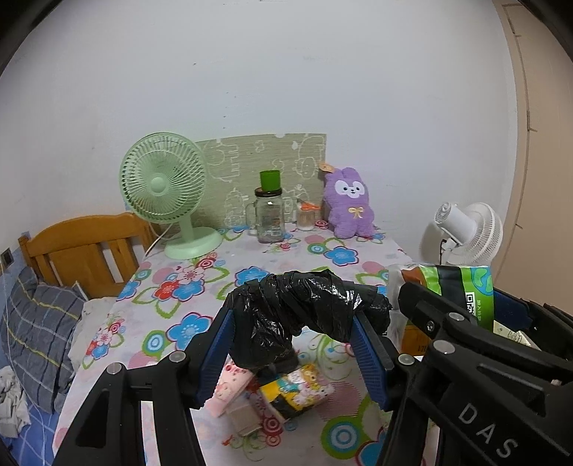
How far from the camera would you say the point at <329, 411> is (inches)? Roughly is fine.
8

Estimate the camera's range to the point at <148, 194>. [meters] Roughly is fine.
0.43

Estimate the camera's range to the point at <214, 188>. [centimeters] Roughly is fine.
67

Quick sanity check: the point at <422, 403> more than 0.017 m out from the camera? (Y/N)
Y

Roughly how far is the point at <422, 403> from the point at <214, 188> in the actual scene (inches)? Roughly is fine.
28

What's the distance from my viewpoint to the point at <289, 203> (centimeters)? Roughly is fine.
72

